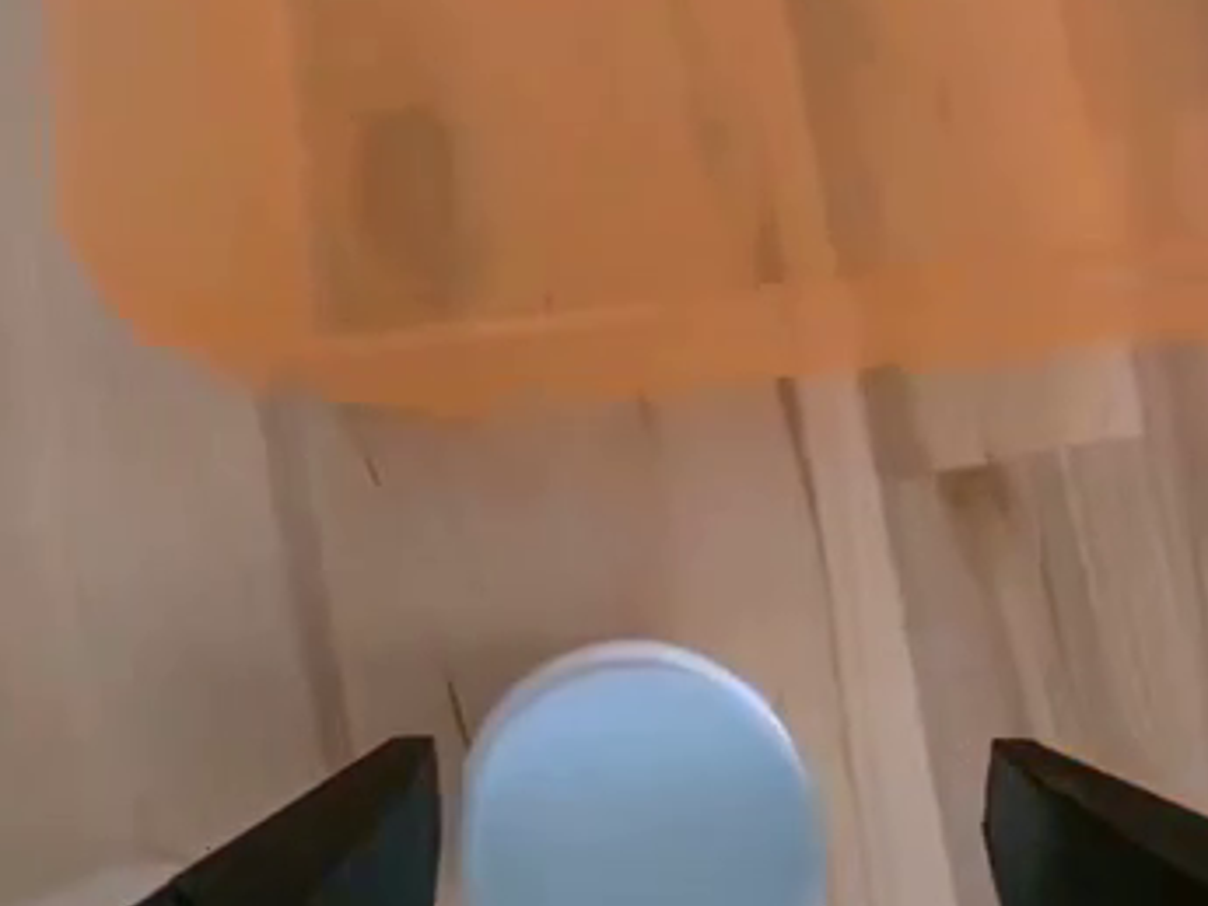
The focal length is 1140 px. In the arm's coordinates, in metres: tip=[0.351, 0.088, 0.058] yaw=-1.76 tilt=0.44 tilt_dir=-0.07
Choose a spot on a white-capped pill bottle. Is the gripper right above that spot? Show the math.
White-capped pill bottle: at (646, 841)
Going straight down, the gripper lands at: (734, 779)
Gap right in the image ≈ -0.009 m
Gap up in the image ≈ -0.006 m
Image right, in the arm's axes = (cos(yaw), sin(yaw)) = (cos(-1.76), sin(-1.76)) = (-0.188, -0.982)
Image up, in the arm's axes = (-sin(yaw), cos(yaw)) = (0.982, -0.188)
Move = gap right · image right + gap up · image up = -0.009 · (-0.188, -0.982) + (-0.006) · (0.982, -0.188) = (-0.004, 0.010) m
New position = tip + move = (0.351, 0.088) + (-0.004, 0.010) = (0.347, 0.098) m
Length of the move = √((-0.004)² + 0.010²) = 0.011 m
Lined up (within 0.02 m)? 0.011 < 0.02, so yes
